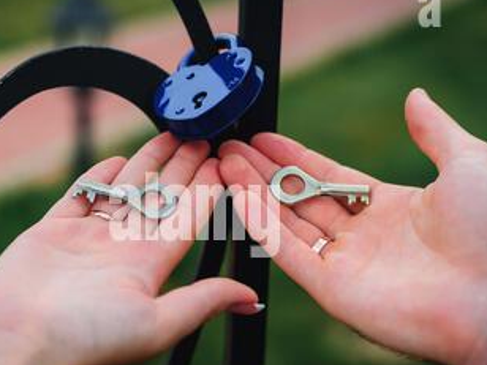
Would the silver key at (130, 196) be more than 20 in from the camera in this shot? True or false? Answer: True.
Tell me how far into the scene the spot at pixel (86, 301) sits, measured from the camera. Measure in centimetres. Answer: Approximately 64.1 cm.
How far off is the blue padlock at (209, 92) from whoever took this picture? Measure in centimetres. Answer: That's 64.8 cm.
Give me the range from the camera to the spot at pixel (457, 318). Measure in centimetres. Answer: 66.7 cm, roughly.
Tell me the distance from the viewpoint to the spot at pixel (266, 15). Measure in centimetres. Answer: Approximately 63.3 cm.
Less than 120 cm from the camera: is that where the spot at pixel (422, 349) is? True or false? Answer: True.
